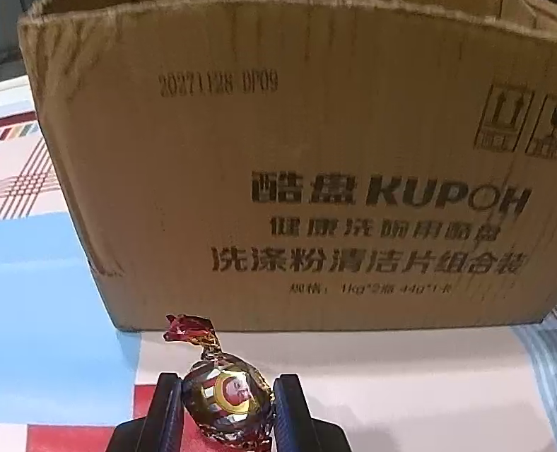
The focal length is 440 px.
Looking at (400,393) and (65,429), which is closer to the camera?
(65,429)

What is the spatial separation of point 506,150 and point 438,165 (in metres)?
0.025

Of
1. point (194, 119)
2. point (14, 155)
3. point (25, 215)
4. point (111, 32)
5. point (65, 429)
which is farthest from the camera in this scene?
point (14, 155)

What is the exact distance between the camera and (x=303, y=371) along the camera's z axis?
18.5cm

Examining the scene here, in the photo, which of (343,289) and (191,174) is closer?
(191,174)

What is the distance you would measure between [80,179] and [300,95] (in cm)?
7.5

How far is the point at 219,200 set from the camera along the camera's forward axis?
0.470 feet

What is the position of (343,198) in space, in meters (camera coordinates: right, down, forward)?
(0.022, -0.009, 0.145)

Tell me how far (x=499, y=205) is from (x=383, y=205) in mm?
46

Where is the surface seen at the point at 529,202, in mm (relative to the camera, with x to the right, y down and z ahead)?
(96, -11, 146)

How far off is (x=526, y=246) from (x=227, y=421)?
5.48 inches

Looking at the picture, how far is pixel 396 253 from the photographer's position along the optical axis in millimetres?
164

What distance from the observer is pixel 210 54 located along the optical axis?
0.109 meters

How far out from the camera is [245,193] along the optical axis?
0.142 metres

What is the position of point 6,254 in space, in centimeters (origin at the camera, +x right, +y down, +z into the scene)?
(-17.1, 1.4, 23.7)

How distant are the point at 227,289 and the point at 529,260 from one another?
0.133 metres

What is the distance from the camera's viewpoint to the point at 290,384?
109 millimetres

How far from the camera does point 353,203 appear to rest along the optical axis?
14.6 centimetres

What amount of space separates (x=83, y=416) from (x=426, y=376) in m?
0.156

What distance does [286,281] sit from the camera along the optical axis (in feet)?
0.569

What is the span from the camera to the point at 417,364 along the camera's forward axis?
0.190 m

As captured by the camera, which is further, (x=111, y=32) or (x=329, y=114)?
(x=329, y=114)

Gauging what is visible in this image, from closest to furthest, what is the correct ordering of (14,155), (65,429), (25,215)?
(65,429) → (25,215) → (14,155)
